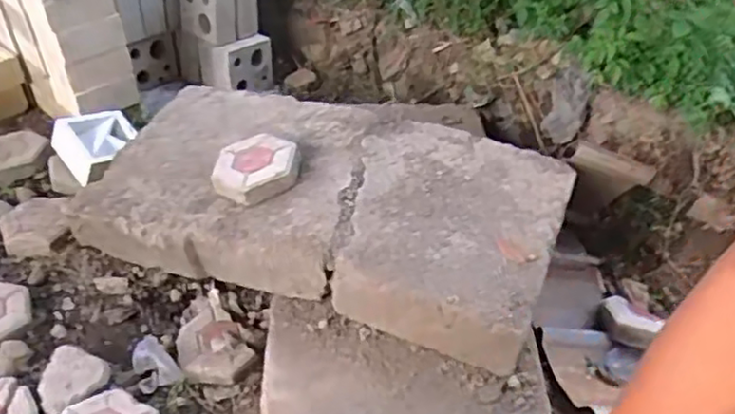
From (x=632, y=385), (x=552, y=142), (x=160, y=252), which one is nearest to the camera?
(x=632, y=385)

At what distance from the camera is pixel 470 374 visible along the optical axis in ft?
4.705

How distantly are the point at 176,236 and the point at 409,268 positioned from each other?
1.828 ft

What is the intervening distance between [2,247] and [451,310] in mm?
1196

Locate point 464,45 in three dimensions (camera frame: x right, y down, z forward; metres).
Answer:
(0.304, -0.506, 2.142)

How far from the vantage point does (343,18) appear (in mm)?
2479

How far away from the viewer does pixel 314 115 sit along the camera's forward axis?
1861 millimetres

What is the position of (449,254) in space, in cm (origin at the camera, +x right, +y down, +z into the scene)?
(17.8, 10.4, 148.5)

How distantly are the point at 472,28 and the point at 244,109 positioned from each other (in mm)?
764

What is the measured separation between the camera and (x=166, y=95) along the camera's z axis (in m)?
2.420

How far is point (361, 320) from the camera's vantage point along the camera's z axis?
1.508 metres

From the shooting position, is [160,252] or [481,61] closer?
[160,252]

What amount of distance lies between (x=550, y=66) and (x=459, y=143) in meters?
0.465

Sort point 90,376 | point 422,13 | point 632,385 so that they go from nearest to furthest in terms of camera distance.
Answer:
point 632,385 < point 90,376 < point 422,13

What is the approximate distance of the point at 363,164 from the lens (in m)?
1.692

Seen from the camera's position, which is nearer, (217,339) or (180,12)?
(217,339)

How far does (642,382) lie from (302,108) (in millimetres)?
1608

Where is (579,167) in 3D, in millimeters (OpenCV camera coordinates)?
(534, -99, 1726)

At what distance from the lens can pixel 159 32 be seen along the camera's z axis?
2267 mm

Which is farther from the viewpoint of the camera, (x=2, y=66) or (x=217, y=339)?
(x=2, y=66)

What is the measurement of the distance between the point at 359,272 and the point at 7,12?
4.629 feet

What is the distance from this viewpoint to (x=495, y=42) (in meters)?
2.138

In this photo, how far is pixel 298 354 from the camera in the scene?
4.904ft
